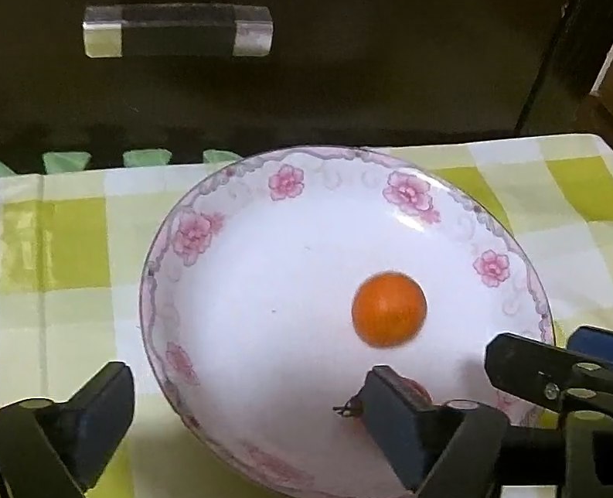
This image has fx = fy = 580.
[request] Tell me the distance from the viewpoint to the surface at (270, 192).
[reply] 11.2 inches
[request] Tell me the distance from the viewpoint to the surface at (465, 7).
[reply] 11.5 inches
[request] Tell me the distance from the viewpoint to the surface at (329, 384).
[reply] 9.5 inches
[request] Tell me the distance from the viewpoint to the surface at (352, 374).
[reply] 9.8 inches
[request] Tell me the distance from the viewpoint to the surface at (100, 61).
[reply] 10.6 inches
